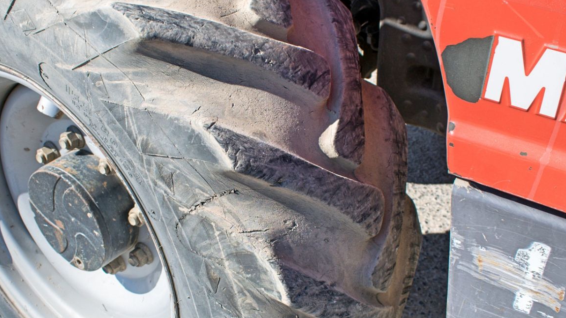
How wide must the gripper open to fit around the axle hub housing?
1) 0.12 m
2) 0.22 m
2)
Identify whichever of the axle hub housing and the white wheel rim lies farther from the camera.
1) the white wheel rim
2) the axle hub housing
1)
